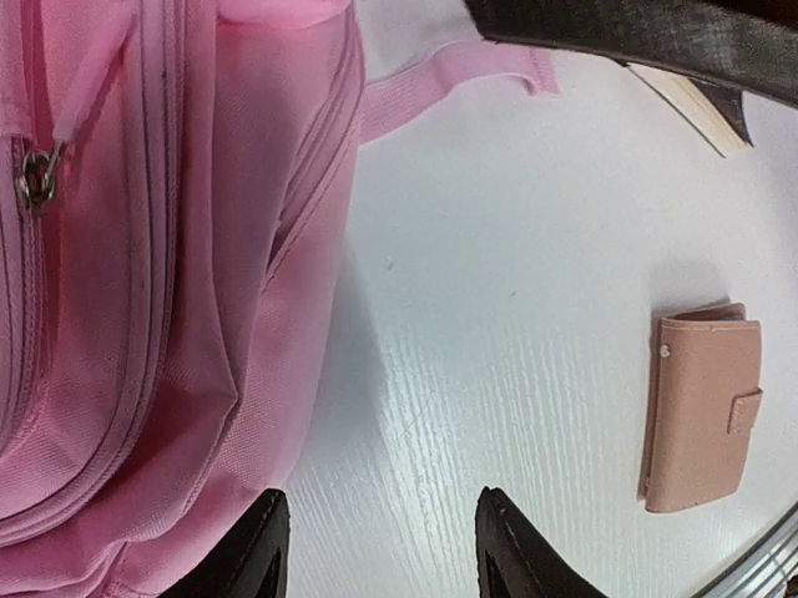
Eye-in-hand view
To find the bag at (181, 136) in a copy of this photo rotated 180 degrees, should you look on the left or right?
right

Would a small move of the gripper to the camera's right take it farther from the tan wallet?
no

